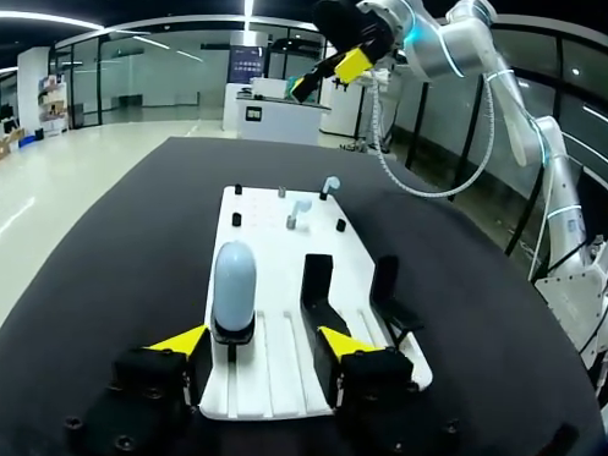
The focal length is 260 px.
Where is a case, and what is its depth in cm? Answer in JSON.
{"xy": [234, 291], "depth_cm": 13.4}
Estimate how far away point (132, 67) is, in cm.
342.7
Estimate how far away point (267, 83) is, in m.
2.334
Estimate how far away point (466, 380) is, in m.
0.129
